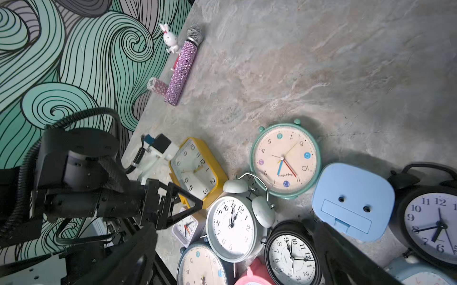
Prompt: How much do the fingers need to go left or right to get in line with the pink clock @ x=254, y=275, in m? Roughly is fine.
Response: It comes to 0.03 metres to the right.

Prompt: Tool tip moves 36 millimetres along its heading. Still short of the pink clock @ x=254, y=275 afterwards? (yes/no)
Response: Yes.

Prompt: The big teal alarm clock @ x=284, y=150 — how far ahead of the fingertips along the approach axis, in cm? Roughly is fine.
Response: 19 centimetres or so.

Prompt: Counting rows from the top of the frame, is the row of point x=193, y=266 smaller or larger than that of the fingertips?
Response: The row number is larger for point x=193, y=266.

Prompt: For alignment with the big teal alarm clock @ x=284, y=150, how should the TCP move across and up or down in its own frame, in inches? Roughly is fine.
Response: It's 4 inches to the right and 2 inches down in the gripper's frame.

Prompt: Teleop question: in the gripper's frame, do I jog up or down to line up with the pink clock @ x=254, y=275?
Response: For pointing at the pink clock @ x=254, y=275, the required vertical shift in gripper coordinates is down.

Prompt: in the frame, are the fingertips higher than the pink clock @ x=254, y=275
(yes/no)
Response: Yes.

